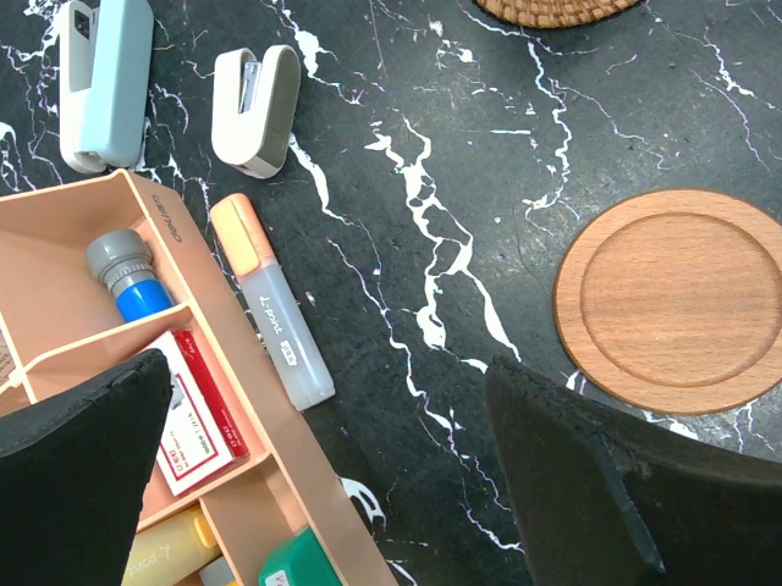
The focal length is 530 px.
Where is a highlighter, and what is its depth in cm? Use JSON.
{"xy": [284, 330], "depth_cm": 25.9}
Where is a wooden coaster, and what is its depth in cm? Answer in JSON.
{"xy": [687, 302], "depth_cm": 20.6}
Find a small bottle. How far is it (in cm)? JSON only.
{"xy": [117, 255], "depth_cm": 28.1}
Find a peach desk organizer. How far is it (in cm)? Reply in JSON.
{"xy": [14, 244], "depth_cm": 25.7}
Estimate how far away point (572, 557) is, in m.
0.10
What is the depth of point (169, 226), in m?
0.27
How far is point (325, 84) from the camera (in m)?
0.28
